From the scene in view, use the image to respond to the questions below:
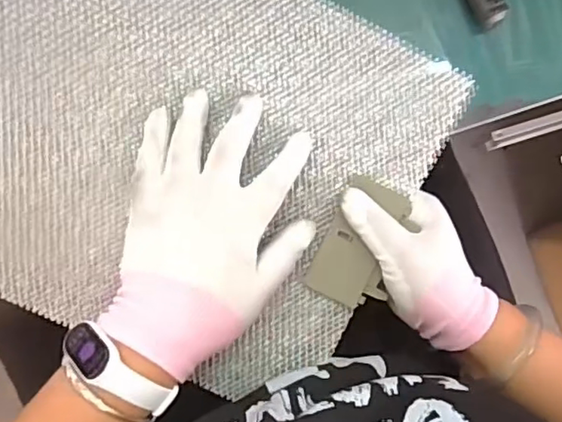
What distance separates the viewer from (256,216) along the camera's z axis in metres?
0.378

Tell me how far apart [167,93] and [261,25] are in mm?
80

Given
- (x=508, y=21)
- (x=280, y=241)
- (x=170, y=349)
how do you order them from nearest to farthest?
(x=170, y=349) → (x=280, y=241) → (x=508, y=21)

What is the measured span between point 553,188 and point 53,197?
0.964 meters

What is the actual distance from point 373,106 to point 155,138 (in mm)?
149

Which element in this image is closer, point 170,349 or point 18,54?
point 170,349

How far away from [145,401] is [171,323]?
47mm

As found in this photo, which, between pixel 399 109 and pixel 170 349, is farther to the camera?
pixel 399 109

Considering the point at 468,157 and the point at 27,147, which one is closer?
the point at 27,147

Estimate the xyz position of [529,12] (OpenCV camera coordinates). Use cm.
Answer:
(32.2, -25.4, 72.8)

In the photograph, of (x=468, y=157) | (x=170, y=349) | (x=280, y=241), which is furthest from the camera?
(x=468, y=157)

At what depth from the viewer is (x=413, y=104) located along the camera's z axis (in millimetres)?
402

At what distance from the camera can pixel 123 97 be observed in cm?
40.9

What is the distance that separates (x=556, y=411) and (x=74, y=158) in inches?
14.41

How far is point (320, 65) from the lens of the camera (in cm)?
40.8

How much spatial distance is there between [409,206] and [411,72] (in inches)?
3.68

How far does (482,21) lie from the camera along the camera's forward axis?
40.7cm

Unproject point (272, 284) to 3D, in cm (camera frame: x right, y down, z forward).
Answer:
(-0.3, 4.7, 37.8)

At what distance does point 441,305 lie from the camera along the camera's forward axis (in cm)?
37.6

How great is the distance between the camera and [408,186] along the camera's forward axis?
15.73 inches

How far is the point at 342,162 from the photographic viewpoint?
40.7 centimetres

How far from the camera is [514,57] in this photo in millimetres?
773

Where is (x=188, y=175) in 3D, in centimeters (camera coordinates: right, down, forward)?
(-5.6, -2.2, 37.8)
